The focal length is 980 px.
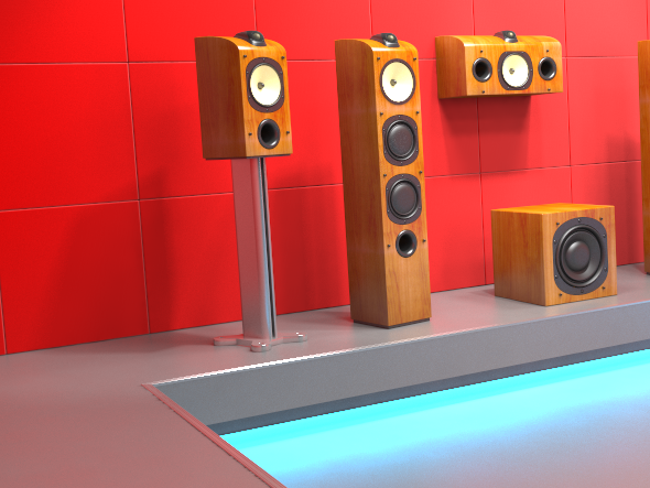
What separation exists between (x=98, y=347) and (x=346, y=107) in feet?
4.01

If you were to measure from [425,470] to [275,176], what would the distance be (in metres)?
1.53

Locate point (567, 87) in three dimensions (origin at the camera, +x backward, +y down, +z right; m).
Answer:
(-4.42, -0.72, 1.12)

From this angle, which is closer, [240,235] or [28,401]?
[28,401]

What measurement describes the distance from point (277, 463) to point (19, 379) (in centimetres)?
86

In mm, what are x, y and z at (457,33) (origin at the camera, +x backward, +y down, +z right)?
(-4157, -905, 571)

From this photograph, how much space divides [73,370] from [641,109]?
2.63 meters

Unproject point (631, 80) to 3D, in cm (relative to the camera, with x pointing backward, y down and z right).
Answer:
(-458, -78, 147)

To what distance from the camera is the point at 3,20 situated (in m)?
3.42

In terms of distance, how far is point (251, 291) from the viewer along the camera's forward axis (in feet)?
11.0

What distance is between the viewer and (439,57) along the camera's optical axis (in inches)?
161

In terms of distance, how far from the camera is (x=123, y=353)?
3392mm

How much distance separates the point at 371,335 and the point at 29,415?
1.20 m

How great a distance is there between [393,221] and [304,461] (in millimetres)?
964

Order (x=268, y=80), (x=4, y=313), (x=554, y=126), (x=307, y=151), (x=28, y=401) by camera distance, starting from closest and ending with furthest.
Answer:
(x=28, y=401) → (x=268, y=80) → (x=4, y=313) → (x=307, y=151) → (x=554, y=126)

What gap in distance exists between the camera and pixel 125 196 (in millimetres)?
3627

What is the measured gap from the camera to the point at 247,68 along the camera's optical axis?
3.18m

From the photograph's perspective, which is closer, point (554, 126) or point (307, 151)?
point (307, 151)

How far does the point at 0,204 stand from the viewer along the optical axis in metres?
3.45

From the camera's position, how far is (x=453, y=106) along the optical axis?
164 inches

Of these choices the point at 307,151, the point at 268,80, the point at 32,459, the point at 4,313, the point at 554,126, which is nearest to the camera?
the point at 32,459

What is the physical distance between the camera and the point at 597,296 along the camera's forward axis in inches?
150
